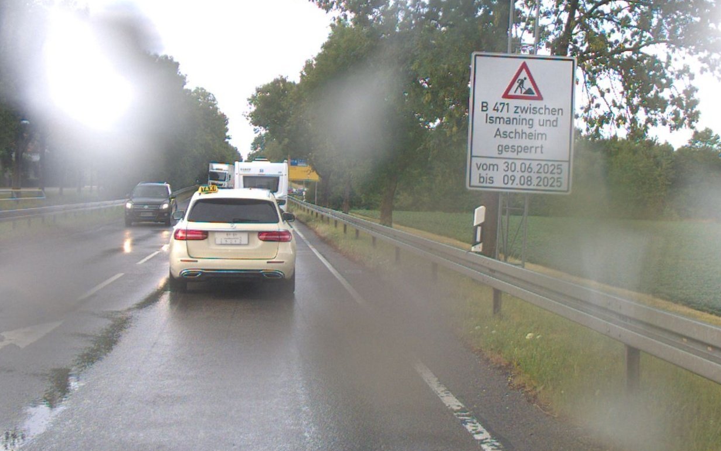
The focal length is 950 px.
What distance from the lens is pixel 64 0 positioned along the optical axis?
61446 millimetres

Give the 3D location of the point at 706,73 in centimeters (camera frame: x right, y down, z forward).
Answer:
(843, -357, 2362)

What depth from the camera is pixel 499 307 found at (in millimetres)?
11080

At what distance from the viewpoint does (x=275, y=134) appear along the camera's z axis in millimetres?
79446

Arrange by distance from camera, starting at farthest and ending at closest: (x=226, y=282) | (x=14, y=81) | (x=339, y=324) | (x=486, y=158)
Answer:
1. (x=14, y=81)
2. (x=486, y=158)
3. (x=226, y=282)
4. (x=339, y=324)

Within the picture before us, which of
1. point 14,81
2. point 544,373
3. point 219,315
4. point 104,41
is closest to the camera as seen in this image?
point 544,373

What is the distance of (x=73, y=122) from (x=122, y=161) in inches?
315

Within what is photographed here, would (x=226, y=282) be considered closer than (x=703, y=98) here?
Yes

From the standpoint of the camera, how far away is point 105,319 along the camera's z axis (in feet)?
35.1

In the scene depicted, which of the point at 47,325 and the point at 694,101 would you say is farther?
the point at 694,101

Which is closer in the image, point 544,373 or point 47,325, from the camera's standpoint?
point 544,373

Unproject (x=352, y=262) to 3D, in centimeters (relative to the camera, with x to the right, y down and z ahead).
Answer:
(-18, 74, 1983)

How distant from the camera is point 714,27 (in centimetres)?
2347

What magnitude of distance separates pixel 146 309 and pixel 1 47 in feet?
131

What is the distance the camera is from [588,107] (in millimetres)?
21680

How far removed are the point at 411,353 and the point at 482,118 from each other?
989cm

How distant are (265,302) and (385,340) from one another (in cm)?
350

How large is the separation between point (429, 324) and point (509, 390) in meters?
3.63

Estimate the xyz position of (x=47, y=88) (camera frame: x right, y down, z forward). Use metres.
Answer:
(-19.22, -7.97, 56.81)

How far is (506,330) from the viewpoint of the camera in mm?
9794

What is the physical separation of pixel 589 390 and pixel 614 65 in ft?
47.3

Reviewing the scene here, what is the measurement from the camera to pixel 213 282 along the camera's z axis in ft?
41.9

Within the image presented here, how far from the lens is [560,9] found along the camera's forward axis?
74.2 feet
